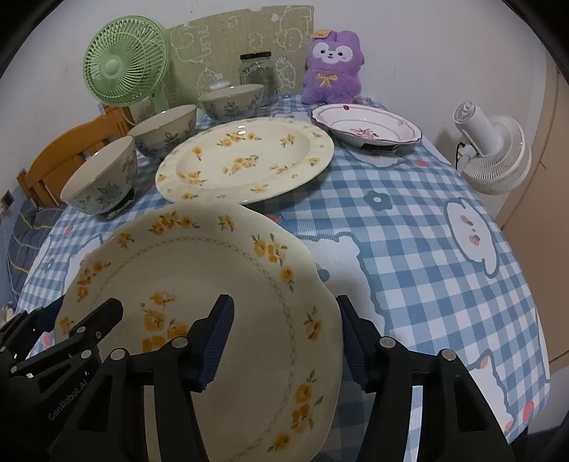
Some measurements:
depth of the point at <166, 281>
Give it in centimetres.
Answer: 15.0 cm
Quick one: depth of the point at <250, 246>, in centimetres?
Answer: 14.6 cm
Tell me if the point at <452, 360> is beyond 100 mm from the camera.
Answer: no
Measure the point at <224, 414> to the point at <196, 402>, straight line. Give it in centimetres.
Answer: 1.9 cm
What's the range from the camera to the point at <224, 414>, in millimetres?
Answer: 93 mm
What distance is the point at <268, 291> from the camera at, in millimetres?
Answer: 134 mm
